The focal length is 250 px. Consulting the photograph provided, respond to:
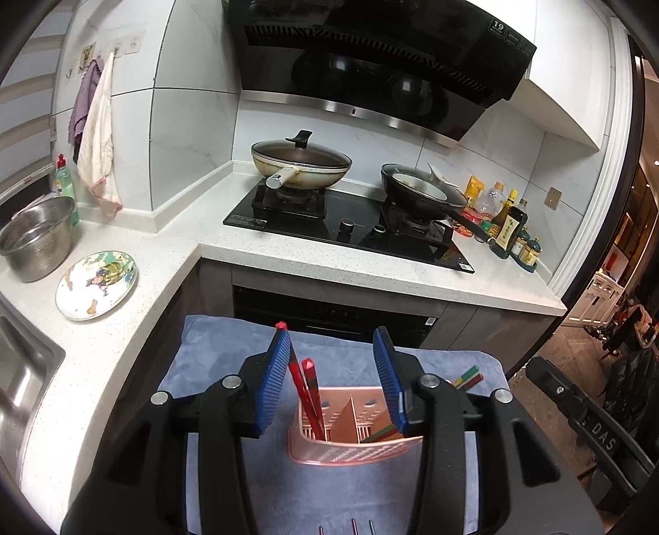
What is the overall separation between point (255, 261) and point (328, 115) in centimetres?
69.0

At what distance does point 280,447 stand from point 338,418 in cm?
10.2

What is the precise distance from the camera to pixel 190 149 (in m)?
0.607

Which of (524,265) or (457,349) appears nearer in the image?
(457,349)

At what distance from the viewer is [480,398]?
0.212 feet

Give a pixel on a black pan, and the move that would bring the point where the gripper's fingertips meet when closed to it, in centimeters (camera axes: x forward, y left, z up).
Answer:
[420,194], offset (55.7, -26.5, 24.8)

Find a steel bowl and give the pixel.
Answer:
[37, 239]

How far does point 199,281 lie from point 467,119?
1.054 meters

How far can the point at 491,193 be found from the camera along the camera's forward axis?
978 millimetres

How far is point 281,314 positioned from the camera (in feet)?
2.254

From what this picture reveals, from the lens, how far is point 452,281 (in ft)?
2.112

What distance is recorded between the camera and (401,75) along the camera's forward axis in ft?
2.126

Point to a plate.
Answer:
(97, 284)

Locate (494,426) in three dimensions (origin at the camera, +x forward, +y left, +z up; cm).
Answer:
(5.0, -4.7, -4.5)

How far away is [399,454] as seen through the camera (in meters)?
0.302

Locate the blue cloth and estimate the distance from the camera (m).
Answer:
[214, 350], 0.390 m

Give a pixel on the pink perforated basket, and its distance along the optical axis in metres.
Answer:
[350,453], 0.227 metres

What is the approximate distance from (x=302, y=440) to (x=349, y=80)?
3.134 ft

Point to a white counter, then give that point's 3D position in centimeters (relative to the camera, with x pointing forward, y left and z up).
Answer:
(330, 264), at (58.2, 0.0, 0.7)

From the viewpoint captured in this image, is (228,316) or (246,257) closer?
(246,257)

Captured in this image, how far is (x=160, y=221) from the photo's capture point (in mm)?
529

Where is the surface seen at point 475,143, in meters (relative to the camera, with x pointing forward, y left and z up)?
(0.911, -0.660, 0.558)
